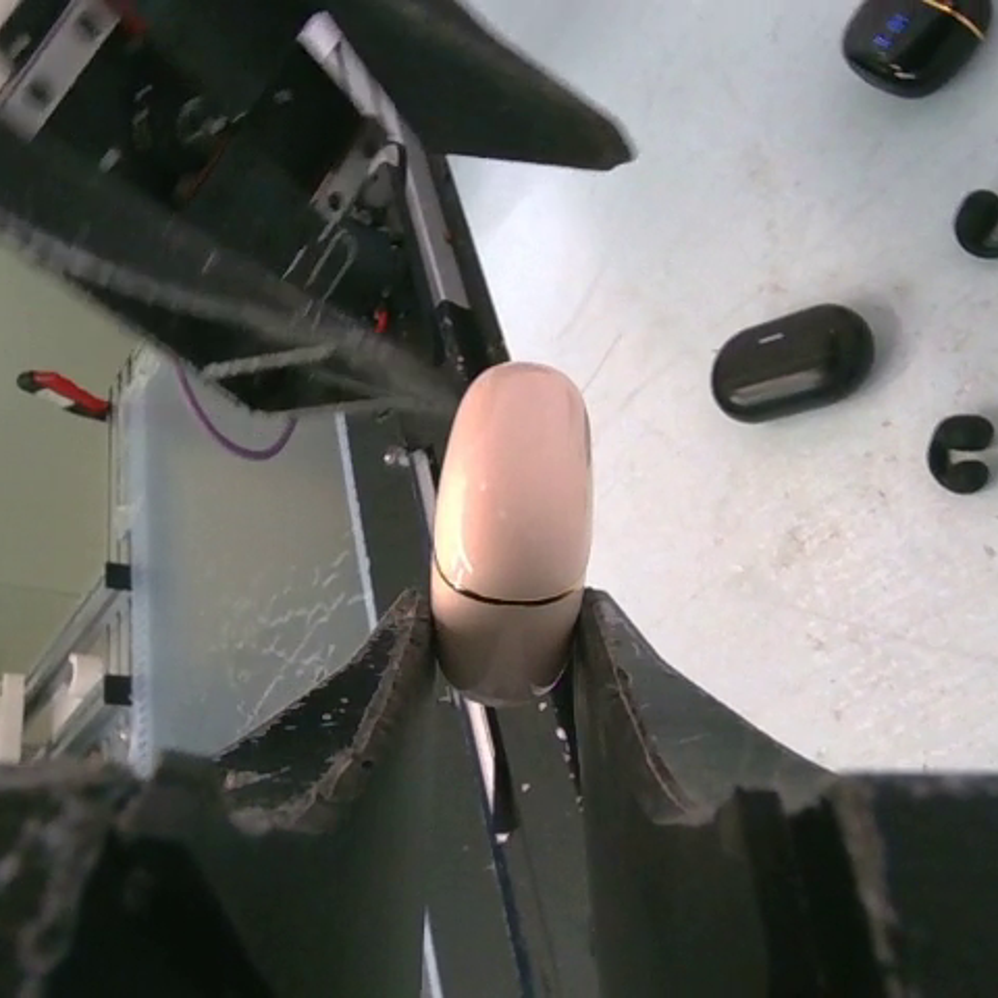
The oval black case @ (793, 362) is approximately 37 millimetres in width.
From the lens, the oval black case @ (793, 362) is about 336 millimetres away.
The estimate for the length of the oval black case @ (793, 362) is 63 millimetres.
